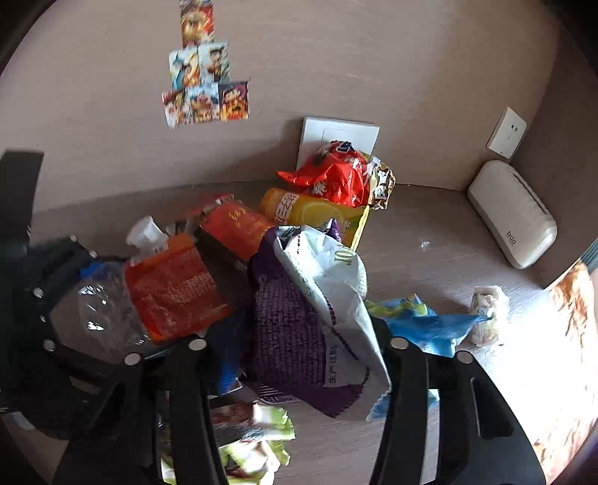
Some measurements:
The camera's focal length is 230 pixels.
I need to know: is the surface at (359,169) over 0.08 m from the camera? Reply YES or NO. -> YES
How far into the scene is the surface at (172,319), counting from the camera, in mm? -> Looks like 119 mm.
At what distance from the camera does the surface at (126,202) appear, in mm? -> 222 mm or so.
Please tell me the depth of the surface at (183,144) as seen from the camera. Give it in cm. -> About 20.4 cm.
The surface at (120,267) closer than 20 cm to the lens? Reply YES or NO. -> YES
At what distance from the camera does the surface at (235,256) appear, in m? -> Roughly 0.163 m.
